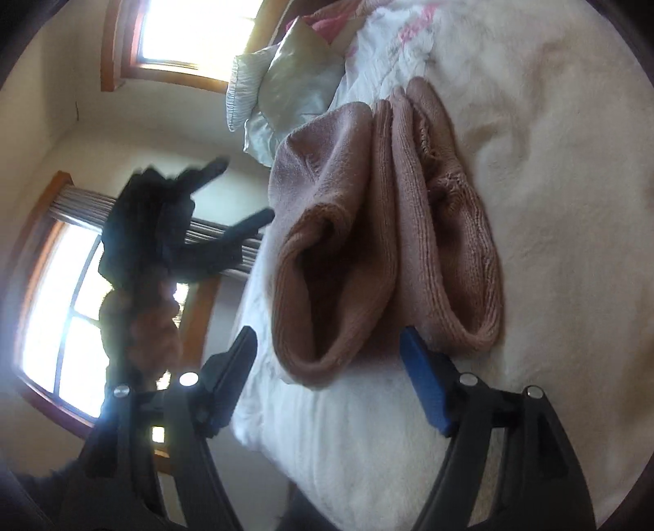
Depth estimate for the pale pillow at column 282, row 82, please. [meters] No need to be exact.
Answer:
0.77 meters
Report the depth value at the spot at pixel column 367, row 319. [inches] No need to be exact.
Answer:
6 inches
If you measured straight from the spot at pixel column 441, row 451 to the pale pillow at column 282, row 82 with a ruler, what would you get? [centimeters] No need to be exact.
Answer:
109 centimeters
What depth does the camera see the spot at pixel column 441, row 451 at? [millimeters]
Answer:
95 millimeters
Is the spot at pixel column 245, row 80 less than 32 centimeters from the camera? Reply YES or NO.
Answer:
NO
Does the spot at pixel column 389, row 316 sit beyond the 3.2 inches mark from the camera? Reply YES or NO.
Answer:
YES
